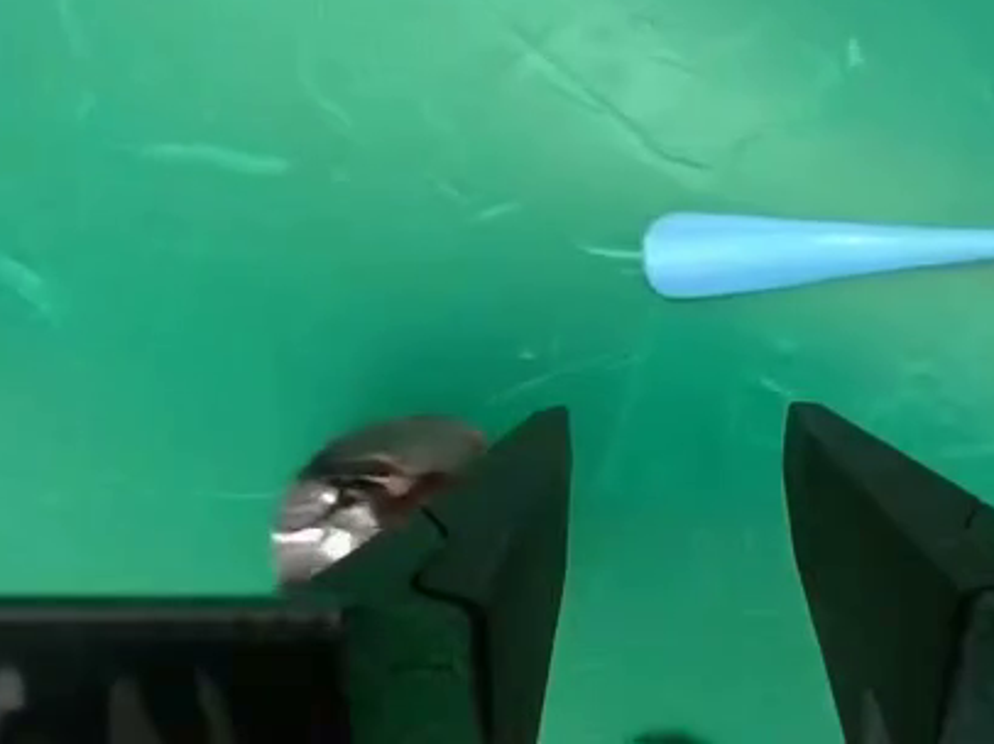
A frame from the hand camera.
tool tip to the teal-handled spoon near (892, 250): 91 millimeters.
